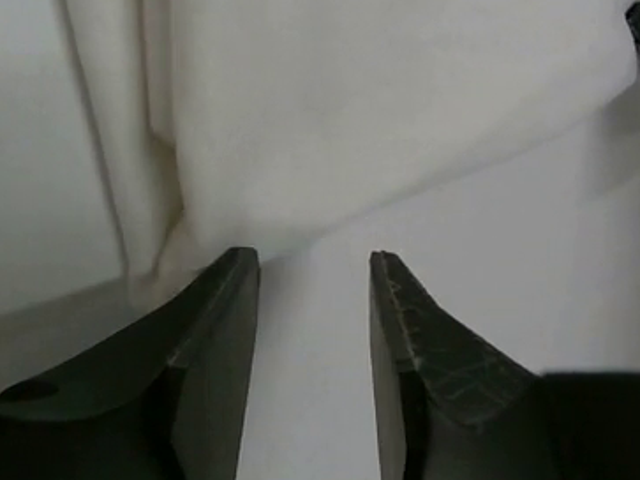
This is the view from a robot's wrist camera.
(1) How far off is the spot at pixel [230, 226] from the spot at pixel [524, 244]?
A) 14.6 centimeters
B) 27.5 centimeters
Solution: A
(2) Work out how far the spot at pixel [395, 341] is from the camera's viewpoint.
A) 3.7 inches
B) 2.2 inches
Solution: A
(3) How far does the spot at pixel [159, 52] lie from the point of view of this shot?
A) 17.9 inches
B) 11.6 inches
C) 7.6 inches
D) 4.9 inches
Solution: D
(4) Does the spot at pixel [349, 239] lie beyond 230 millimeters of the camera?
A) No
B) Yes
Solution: A
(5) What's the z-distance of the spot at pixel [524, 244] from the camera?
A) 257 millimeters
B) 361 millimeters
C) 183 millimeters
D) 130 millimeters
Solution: A
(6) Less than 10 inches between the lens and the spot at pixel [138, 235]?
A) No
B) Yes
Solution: B
